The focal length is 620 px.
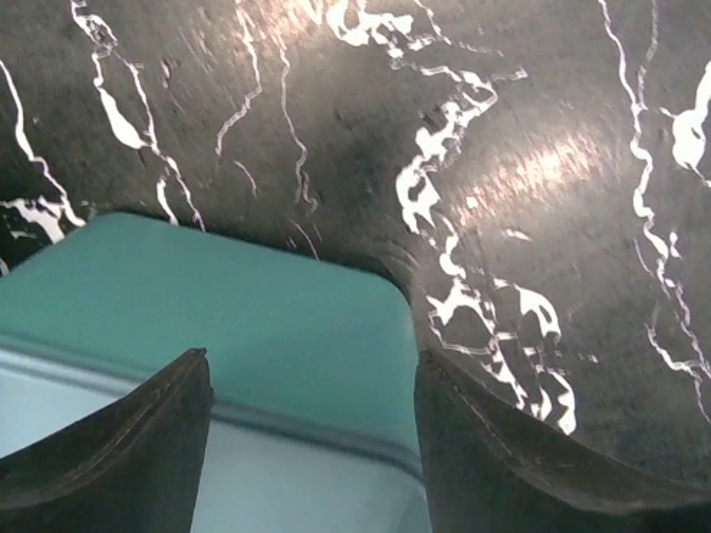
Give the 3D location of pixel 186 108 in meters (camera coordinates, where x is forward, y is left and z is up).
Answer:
(0.249, 0.069, 0.064)

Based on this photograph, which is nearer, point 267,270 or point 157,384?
point 157,384

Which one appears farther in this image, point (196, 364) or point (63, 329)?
point (63, 329)

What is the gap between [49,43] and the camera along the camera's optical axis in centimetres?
24.1

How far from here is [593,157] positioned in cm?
25.2

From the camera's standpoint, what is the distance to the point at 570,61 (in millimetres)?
240

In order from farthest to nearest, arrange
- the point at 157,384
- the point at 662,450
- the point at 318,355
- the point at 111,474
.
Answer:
1. the point at 662,450
2. the point at 318,355
3. the point at 157,384
4. the point at 111,474

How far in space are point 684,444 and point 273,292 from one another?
8.33 inches

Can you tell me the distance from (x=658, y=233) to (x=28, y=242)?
0.272 m

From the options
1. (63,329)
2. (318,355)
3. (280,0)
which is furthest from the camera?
(280,0)

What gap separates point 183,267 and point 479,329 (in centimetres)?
13.3

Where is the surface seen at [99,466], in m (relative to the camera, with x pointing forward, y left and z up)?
(0.076, 0.032, -0.025)

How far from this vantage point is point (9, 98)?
249 mm

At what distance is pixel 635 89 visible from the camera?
9.55 inches

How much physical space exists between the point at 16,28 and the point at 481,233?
0.205 meters

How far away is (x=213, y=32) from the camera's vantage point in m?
0.239

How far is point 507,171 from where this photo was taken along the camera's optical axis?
0.255 meters

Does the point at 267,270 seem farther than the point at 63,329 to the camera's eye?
Yes

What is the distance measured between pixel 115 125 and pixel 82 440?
0.196 m

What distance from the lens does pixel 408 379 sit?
200 mm

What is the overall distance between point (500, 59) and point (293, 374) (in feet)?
0.472

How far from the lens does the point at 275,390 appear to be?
0.172m

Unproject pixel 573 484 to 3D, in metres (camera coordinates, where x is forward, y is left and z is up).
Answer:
(0.070, -0.024, -0.024)
